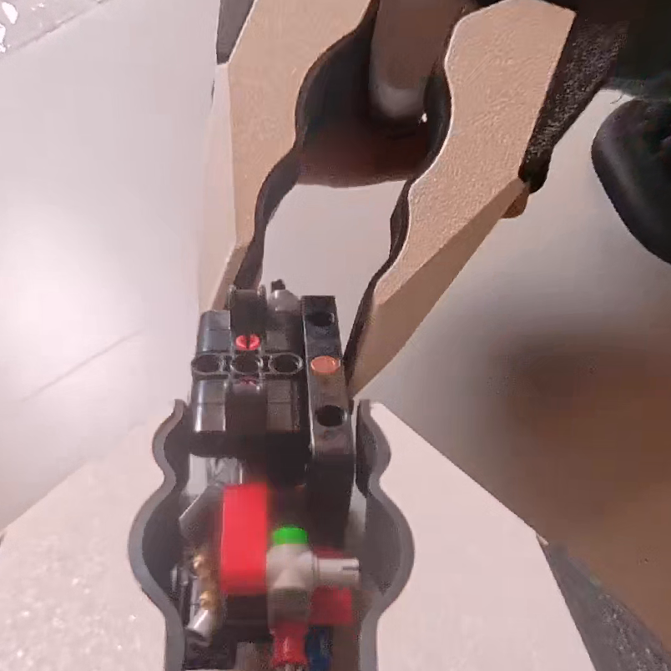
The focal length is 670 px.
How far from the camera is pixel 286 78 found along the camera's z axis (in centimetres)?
16.8

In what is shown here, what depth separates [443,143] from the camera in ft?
0.552

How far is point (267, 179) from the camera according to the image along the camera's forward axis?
0.534ft

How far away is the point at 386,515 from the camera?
9.9 centimetres

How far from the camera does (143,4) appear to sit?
47.7cm

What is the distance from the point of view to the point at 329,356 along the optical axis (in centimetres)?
13.8

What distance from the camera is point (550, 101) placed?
0.171m

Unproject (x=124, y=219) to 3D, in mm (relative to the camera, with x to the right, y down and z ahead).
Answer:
(-105, -53, 339)

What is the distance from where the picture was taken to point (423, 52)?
205 mm

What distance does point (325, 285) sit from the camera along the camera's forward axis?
31.6 centimetres
